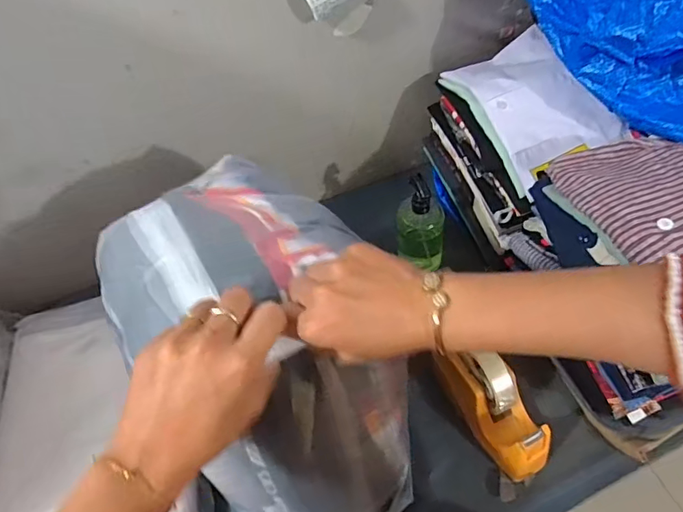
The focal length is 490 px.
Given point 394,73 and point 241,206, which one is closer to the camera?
point 241,206

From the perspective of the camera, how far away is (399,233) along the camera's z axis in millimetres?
757

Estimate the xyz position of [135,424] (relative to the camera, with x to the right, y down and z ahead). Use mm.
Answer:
(-113, 94, 288)

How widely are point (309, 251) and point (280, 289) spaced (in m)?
0.04

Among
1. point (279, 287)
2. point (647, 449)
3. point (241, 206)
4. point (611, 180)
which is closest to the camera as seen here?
point (279, 287)

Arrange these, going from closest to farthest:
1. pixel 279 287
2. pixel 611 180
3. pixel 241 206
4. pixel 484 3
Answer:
pixel 279 287
pixel 241 206
pixel 611 180
pixel 484 3

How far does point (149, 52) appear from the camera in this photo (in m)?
0.62

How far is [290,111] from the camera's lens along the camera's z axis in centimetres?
75.1

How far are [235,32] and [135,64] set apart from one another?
4.90 inches

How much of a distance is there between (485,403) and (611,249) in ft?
0.79

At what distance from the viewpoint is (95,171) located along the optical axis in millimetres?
732

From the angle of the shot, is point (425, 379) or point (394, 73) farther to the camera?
point (394, 73)

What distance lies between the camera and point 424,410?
65.8 centimetres

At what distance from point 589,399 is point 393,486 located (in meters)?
0.29

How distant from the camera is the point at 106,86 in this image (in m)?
0.64

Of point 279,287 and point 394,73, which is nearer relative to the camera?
point 279,287

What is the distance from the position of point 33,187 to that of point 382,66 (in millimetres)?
517

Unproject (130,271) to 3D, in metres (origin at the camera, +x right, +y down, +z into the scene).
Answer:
(-0.174, 0.013, 0.435)

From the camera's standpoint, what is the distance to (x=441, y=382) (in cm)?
66.2

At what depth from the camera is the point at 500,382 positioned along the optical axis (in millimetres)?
571

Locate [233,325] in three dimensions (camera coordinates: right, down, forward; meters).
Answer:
(-0.063, 0.042, 0.304)

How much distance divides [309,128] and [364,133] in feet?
0.32

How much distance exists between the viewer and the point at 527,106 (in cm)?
65.1
